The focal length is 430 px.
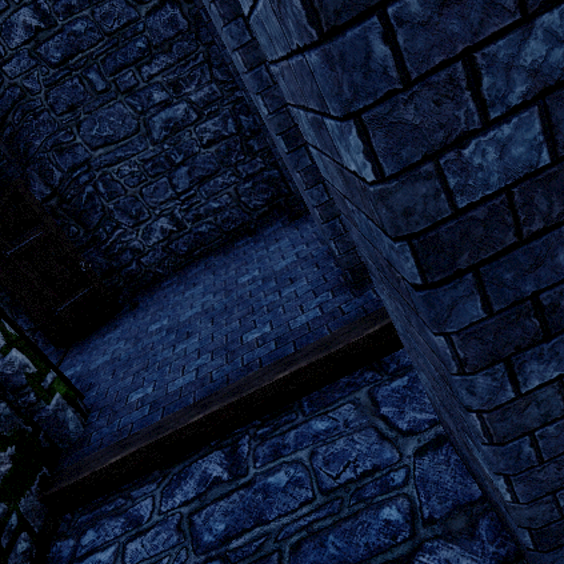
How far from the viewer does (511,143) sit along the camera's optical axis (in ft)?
3.70

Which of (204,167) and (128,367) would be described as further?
(204,167)

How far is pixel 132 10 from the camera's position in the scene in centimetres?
594

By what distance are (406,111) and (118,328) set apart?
658 cm

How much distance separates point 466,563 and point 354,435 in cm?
114

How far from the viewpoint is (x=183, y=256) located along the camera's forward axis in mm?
7639

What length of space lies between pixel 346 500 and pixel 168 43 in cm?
634

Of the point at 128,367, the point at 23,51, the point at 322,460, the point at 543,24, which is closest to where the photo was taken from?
the point at 543,24

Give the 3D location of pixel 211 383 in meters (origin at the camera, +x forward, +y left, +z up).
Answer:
(4.32, 0.72, -1.01)

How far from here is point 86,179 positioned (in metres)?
6.84

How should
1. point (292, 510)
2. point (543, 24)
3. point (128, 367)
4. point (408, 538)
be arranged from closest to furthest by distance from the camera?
point (543, 24), point (408, 538), point (292, 510), point (128, 367)

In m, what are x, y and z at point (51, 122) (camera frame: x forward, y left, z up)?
(6.41, 3.58, 2.49)

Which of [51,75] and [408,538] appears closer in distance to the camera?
[408,538]

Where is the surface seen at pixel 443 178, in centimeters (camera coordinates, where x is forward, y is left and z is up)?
(114, -43, 28)

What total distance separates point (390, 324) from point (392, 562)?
174 centimetres

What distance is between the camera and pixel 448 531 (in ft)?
8.35

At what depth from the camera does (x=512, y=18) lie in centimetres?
100

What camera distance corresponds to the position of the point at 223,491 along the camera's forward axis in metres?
3.55

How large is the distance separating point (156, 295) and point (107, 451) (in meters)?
3.45

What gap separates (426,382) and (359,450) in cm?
112

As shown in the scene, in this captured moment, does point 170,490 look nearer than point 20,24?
Yes

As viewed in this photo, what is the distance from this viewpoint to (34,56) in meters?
6.01

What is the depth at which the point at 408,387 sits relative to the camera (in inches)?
139
